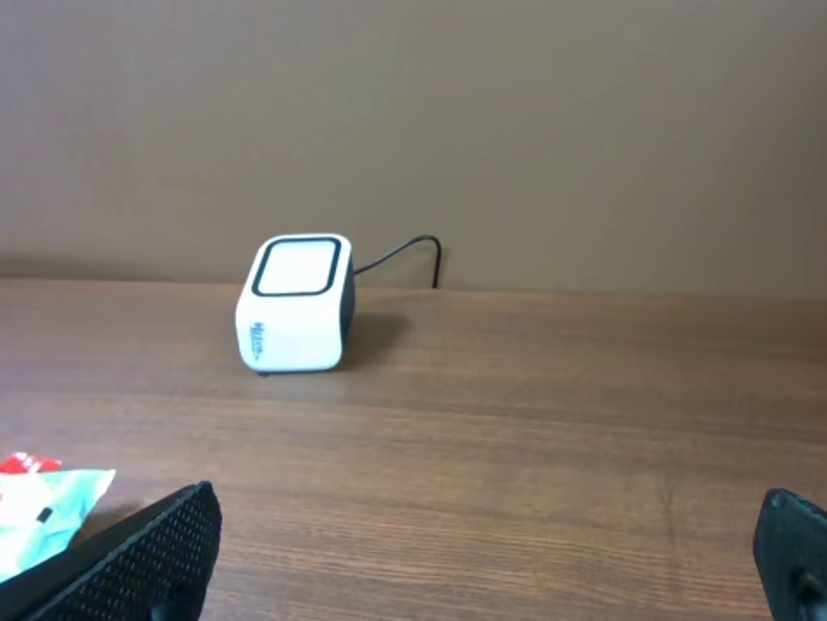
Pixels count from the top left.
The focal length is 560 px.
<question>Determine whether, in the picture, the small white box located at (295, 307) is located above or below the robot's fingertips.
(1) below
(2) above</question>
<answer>2</answer>
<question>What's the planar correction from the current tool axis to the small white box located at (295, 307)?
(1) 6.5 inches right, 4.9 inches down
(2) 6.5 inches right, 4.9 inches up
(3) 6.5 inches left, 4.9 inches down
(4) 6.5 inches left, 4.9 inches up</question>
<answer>3</answer>
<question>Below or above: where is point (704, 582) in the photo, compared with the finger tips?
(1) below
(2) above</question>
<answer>1</answer>
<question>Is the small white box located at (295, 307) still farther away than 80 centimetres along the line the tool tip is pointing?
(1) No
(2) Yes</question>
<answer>1</answer>
